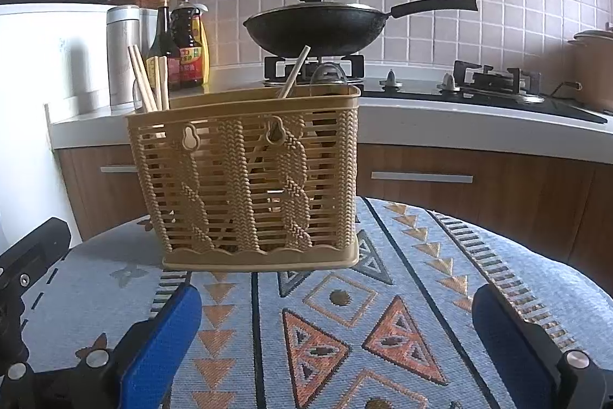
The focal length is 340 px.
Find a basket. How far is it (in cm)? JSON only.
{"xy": [248, 176], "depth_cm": 24.0}
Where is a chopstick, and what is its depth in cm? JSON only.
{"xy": [137, 61], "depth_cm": 23.2}
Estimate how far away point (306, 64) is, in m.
0.657
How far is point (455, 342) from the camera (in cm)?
20.2
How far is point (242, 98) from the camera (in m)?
0.279
